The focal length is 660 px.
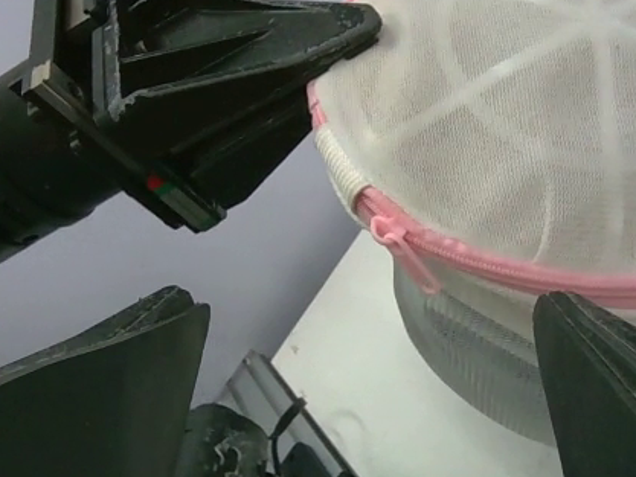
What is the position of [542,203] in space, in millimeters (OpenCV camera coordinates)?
(59, -9, 168)

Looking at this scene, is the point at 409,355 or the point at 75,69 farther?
the point at 409,355

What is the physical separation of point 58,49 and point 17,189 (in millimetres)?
52

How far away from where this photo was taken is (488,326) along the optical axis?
200 mm

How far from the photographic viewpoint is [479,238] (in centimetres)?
16.8

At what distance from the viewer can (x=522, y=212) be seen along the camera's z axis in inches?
6.63

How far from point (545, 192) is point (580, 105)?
28 millimetres

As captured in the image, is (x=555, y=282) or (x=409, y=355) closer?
(x=555, y=282)

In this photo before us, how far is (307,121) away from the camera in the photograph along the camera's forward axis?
211 mm

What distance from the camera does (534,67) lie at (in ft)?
0.586

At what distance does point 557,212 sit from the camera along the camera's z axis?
16.7 cm

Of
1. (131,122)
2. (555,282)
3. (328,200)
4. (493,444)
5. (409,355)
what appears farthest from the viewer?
(328,200)

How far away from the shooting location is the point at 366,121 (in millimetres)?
184

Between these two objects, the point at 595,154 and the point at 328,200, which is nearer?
the point at 595,154

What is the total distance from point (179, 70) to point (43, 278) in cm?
50.0

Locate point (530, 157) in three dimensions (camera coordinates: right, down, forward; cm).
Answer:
(5.7, -2.2, 17.1)

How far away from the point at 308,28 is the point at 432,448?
328mm

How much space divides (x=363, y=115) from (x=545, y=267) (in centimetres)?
6.5

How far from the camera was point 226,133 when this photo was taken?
211mm

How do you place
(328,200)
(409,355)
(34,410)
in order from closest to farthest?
(34,410)
(409,355)
(328,200)

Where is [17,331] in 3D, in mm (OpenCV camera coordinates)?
(-282, 88, 656)

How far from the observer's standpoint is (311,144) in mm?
708

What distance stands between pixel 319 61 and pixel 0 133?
112 millimetres
